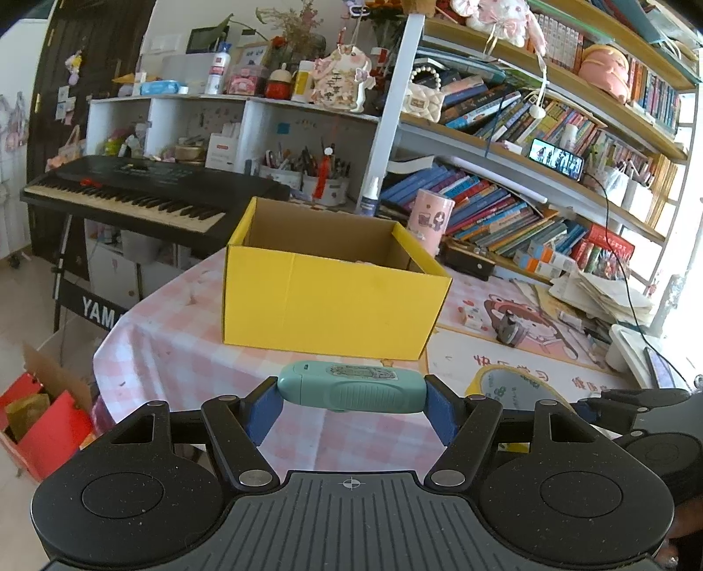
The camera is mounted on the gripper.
Looking at the picture, what's the actual width of the teal correction-tape case?
Looks like 1.8 centimeters.
What is the longest dimension of the teal correction-tape case?
I'd guess 5.7 centimeters.
Using depth, how far is the box at pixel (298, 292) from the teal correction-tape case at pixel (308, 383)?
roughly 20.5 centimeters
